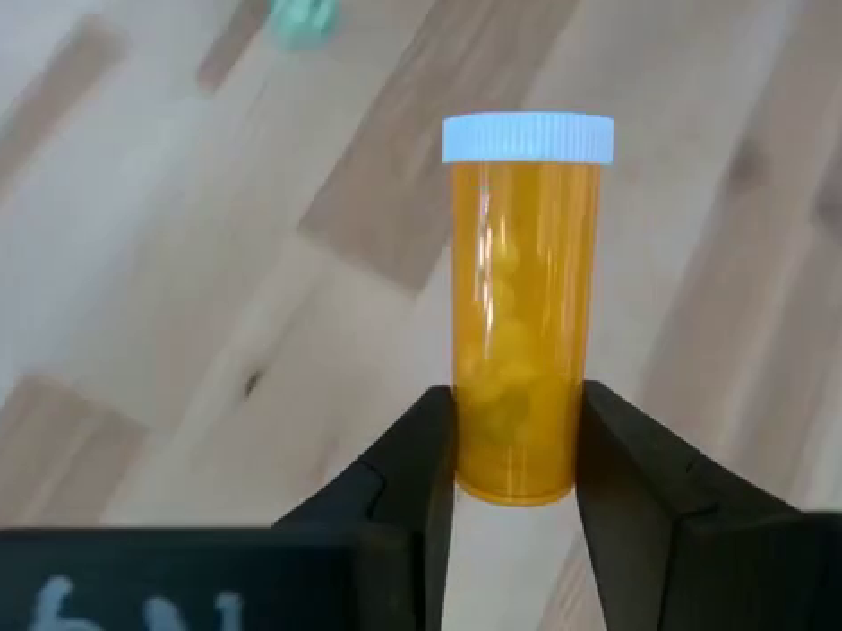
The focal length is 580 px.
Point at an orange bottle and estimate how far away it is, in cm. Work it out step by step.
Pixel: (527, 158)
Edge pixels: (529, 113), (529, 504)
Span in the image = 504 - 113 = 391 px
Physical span ≈ 6.0 cm
Distance = focal length × physical span / span in the image = 580 × 6.0 / 391 = 8.9 cm
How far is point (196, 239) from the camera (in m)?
0.179
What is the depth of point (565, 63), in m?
0.222
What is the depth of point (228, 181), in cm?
18.4
